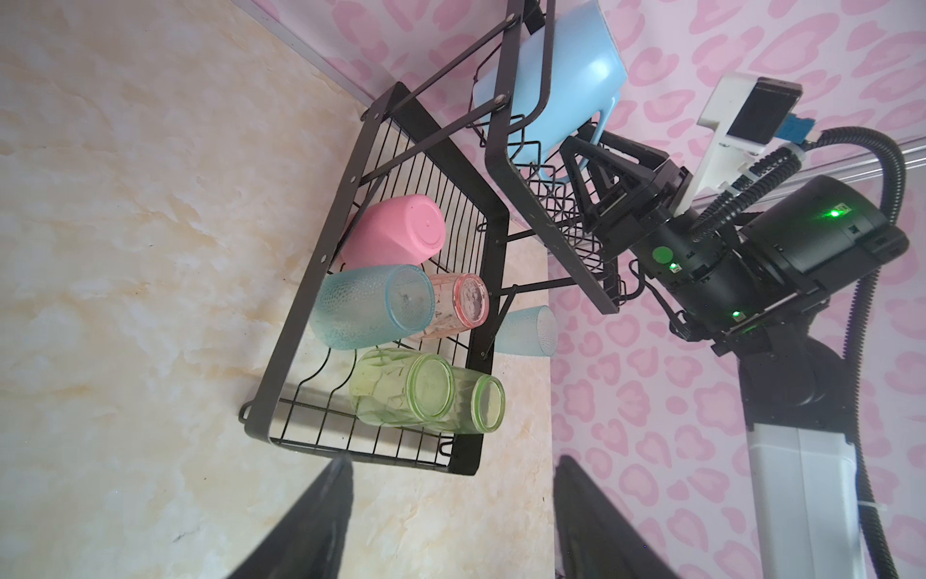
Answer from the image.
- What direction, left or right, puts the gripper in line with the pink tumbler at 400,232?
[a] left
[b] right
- a
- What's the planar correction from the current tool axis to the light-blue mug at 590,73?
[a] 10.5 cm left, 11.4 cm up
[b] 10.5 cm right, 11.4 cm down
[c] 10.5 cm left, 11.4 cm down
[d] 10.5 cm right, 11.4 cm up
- d
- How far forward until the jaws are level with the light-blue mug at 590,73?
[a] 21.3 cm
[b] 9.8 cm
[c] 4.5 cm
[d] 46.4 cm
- a
